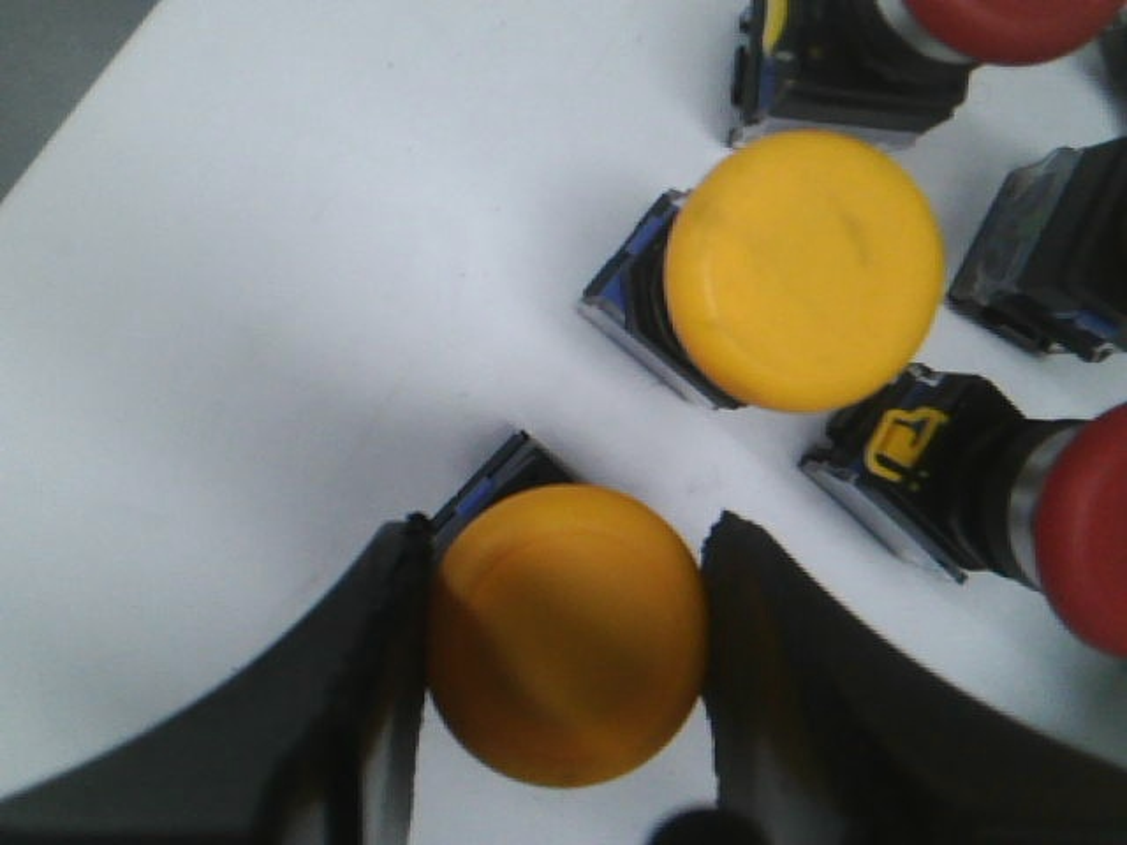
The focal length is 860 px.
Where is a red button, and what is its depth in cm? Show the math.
Pixel: (1082, 509)
Endpoints: (1080, 430), (1080, 636)
Span in pixels = 636 − 430 = 206 px
Physical span ≈ 2.9 cm
Distance = focal length × physical span ÷ span in pixels = 860 × 2.9 ÷ 206 = 12.1 cm
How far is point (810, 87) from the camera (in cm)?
15.3
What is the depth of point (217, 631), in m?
0.18
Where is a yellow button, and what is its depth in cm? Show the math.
Pixel: (803, 256)
Endpoints: (704, 373), (904, 172)
Span in pixels = √((904 − 704)² + (373 − 172)²) = 284 px
Physical span ≈ 3.8 cm
Distance = focal length × physical span ÷ span in pixels = 860 × 3.8 ÷ 284 = 11.5 cm
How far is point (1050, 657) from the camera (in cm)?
20.2
